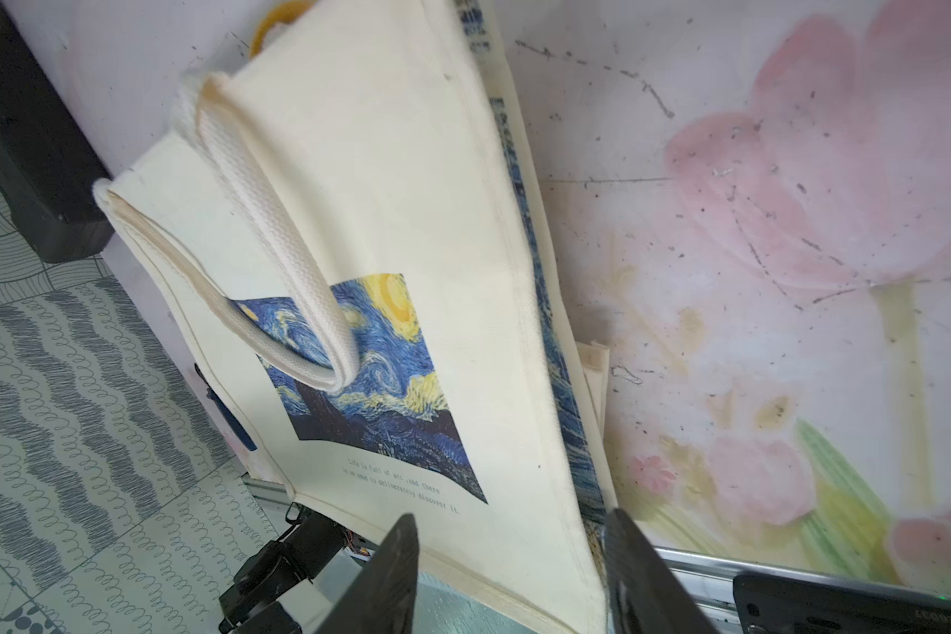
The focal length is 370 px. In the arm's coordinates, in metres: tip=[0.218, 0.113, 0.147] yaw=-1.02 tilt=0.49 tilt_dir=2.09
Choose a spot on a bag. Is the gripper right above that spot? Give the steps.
Bag: at (385, 171)
Where the gripper would land: (627, 318)
Error right in the image ≈ -0.085 m
Error up in the image ≈ 0.075 m
Image right, in the arm's axes = (cos(yaw), sin(yaw)) = (cos(-1.02), sin(-1.02)) = (0.523, -0.852)
Image up, in the arm's axes = (-sin(yaw), cos(yaw)) = (0.852, 0.523)
Move = error right · image right + error up · image up = -0.085 · (0.523, -0.852) + 0.075 · (0.852, 0.523) = (0.019, 0.112) m
Goal = tip + move = (0.218, 0.113) + (0.019, 0.112) = (0.237, 0.225) m
Distance to move = √(0.019² + 0.112²) = 0.114 m
Lined up (within 0.02 m)? 0.114 ≥ 0.02, so no
